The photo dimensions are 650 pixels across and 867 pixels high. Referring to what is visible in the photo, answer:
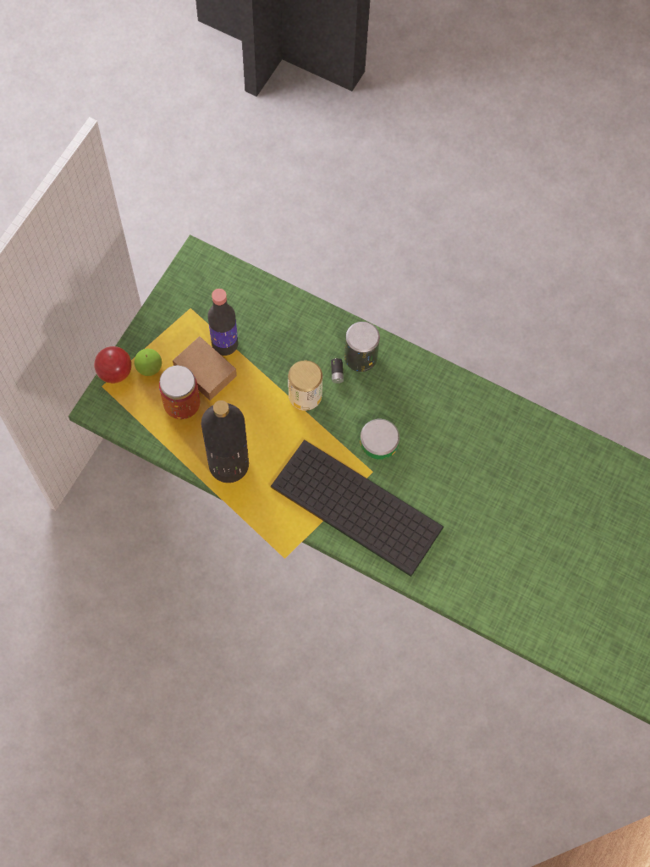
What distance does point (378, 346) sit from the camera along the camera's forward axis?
9.444 ft

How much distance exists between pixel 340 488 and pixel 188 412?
37.1cm

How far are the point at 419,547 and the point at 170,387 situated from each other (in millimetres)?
626

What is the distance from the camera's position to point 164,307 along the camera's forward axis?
2.989m

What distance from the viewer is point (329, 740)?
11.618ft

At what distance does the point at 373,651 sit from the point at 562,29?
88.23 inches

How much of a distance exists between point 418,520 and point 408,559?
0.293ft

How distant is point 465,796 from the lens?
3.493 meters

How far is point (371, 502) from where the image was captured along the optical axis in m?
2.803

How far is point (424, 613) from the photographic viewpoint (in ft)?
12.068

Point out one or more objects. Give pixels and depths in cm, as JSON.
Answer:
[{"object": "bottle", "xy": [225, 442], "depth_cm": 261.6}]

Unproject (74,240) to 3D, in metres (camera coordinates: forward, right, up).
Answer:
(3.017, -0.577, 0.443)

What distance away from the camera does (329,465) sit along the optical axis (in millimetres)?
2833

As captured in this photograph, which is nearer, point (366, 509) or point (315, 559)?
point (366, 509)

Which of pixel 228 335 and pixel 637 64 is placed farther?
pixel 637 64

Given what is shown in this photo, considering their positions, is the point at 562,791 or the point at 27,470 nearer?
the point at 562,791

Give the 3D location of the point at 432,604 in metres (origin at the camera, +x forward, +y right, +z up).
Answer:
(2.739, 0.225, -0.356)

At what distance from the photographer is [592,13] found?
4.478 metres
